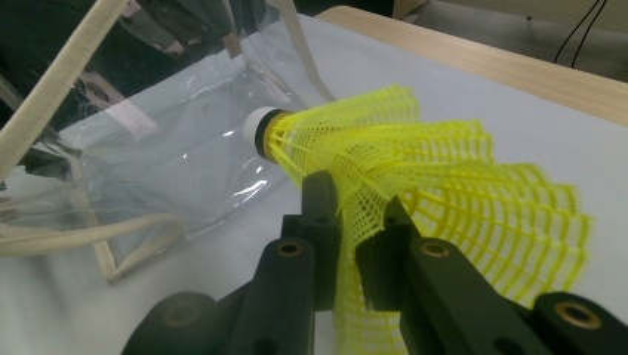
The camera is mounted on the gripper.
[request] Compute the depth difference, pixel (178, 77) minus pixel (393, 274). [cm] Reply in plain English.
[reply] The additional distance from the camera to pixel (178, 77), beyond pixel (393, 274), is 37.1 centimetres.
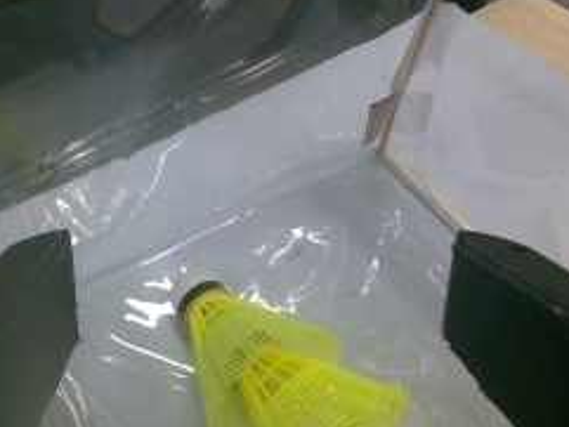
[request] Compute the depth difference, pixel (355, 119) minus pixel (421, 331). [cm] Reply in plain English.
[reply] The additional distance from the camera to pixel (355, 119), beyond pixel (421, 331), is 8.3 centimetres.
